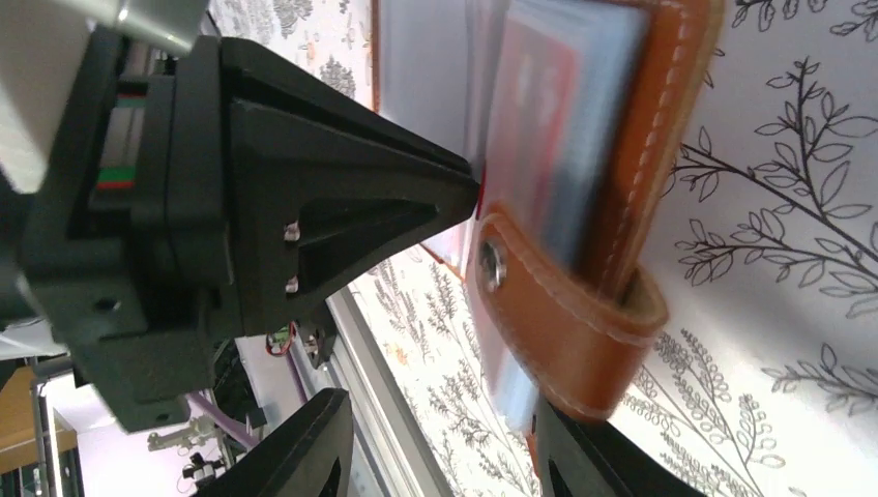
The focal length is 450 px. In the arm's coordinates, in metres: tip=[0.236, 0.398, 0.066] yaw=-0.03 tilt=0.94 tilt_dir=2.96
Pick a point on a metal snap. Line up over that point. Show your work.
Metal snap: pixel (492, 264)
Spot straight below the gripper: (612, 333)
Error right in the picture ~ -0.010 m
Error up in the picture ~ 0.027 m
Picture right, in the arm's axes = (cos(yaw), sin(yaw)) = (cos(-0.03), sin(-0.03)) = (1.000, -0.030)
Picture up, in the arm's axes = (-sin(yaw), cos(yaw)) = (0.030, 1.000)
Move = error right * picture right + error up * picture up = -0.010 * (1.000, -0.030) + 0.027 * (0.030, 1.000) = (-0.009, 0.027) m
Target = tip + move = (0.236, 0.398) + (-0.009, 0.027) = (0.227, 0.425) m
Length of the move = sqrt((-0.009)**2 + 0.027**2) = 0.028 m
Lined up to begin with (within 0.02 m)? 0.028 >= 0.02, so no
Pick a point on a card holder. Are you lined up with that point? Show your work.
Card holder: pixel (577, 320)
Spot straight below the gripper: (612, 333)
Error right in the picture ~ 0.021 m, ignoring height (the point only appears left of the landing spot because of the viewpoint)
Error up in the picture ~ 0.027 m
Picture right, in the arm's axes = (cos(yaw), sin(yaw)) = (cos(-0.03), sin(-0.03)) = (1.000, -0.030)
Picture up, in the arm's axes = (-sin(yaw), cos(yaw)) = (0.030, 1.000)
Move = error right * picture right + error up * picture up = 0.021 * (1.000, -0.030) + 0.027 * (0.030, 1.000) = (0.022, 0.026) m
Target = tip + move = (0.236, 0.398) + (0.022, 0.026) = (0.258, 0.424) m
Length of the move = sqrt(0.022**2 + 0.026**2) = 0.034 m
Lined up (within 0.02 m)? 0.034 >= 0.02, so no
